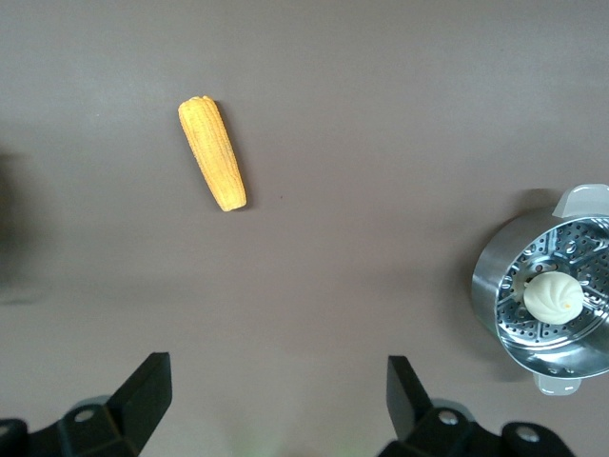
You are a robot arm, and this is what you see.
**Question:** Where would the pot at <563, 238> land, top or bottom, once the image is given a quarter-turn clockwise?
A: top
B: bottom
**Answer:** B

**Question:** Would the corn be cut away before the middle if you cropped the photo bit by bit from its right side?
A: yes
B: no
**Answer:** B

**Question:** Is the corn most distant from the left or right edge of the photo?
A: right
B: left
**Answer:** A

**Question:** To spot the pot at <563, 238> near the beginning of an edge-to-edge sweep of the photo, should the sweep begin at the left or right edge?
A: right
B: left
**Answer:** A

